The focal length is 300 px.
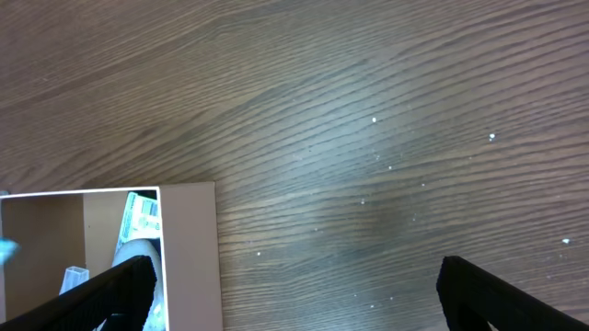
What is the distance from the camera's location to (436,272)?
29.8cm

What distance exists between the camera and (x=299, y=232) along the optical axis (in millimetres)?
325

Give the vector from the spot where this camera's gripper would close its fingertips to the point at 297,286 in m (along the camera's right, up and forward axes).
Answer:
(0.007, -0.098, 0.230)

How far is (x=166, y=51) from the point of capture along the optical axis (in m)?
0.36

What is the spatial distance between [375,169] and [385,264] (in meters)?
0.10

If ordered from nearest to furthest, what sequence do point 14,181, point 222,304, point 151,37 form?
point 222,304
point 151,37
point 14,181

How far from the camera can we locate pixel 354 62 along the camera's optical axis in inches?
12.51

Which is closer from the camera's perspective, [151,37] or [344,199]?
[344,199]

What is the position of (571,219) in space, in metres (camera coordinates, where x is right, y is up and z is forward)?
(0.261, -0.051, 0.277)

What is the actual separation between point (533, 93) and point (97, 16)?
1.670ft

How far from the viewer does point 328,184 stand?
0.32 metres

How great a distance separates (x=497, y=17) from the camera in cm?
29.1

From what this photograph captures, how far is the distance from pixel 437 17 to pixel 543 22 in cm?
9.5

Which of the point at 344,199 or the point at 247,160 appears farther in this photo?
the point at 247,160

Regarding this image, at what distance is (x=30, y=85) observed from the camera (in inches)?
15.75

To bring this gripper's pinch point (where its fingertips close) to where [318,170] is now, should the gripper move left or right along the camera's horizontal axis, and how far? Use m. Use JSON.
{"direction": "right", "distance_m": 0.029}

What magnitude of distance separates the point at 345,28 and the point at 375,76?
62mm

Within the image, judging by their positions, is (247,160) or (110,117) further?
(110,117)

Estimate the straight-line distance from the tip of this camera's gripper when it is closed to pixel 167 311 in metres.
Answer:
0.20

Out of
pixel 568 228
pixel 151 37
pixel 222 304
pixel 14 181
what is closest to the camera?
pixel 568 228

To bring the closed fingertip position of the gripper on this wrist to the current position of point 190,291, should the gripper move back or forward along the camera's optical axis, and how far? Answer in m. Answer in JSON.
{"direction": "forward", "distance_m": 0.189}

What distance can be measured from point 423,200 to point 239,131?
0.692 ft

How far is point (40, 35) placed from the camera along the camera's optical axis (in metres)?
0.40

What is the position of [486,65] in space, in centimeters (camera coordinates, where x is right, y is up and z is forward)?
(19.2, 9.8, 29.3)

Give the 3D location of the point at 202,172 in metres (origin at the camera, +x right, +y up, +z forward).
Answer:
(-0.104, -0.009, 0.349)

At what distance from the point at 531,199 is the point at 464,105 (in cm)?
11.0

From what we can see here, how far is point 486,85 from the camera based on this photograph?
29.2 centimetres
